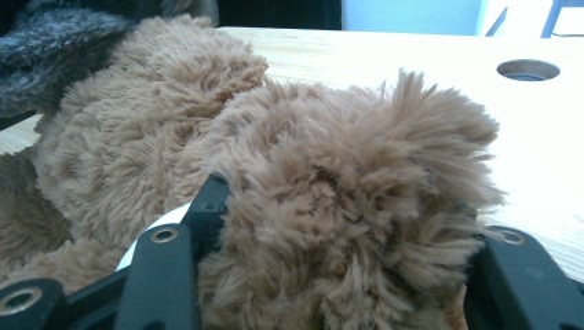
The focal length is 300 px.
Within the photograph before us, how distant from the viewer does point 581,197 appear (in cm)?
17.5

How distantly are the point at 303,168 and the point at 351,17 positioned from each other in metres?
1.928

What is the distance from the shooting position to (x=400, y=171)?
69 millimetres

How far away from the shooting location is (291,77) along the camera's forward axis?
371 mm

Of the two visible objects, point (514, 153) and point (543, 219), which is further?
point (514, 153)

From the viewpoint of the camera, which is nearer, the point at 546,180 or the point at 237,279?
the point at 237,279

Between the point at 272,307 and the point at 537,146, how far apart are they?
234 millimetres

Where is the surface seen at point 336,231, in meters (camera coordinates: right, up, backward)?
(0.010, -0.015, -0.069)

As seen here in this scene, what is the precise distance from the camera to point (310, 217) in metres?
0.070

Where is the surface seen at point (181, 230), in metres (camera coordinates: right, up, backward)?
(-0.026, -0.015, -0.070)

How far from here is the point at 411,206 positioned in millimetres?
67

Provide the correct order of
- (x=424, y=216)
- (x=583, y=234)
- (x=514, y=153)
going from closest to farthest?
(x=424, y=216)
(x=583, y=234)
(x=514, y=153)

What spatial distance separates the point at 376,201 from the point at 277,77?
33.4 cm

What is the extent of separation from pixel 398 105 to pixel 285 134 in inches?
1.20

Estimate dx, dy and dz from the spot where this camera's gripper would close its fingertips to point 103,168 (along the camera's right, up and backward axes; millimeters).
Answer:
(-97, 5, -28)

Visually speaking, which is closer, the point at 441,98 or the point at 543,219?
the point at 441,98

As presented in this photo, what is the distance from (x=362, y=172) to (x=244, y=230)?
1.28 inches

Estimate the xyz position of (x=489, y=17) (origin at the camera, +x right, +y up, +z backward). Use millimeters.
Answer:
(1122, 837, -1681)

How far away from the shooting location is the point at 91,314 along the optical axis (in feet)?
0.197

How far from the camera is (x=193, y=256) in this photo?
6.3 cm

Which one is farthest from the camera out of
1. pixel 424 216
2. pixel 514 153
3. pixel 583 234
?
pixel 514 153

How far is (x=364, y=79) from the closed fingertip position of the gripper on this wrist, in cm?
25.5

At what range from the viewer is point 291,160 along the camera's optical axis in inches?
3.00

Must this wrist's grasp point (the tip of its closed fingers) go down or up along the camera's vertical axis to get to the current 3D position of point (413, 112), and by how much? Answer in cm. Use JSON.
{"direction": "up", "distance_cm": 2.0}

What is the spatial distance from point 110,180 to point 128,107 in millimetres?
37

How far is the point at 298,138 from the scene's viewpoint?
0.259ft

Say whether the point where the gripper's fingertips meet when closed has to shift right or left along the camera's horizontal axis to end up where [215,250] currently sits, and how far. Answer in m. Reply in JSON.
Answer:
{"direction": "left", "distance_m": 0.028}
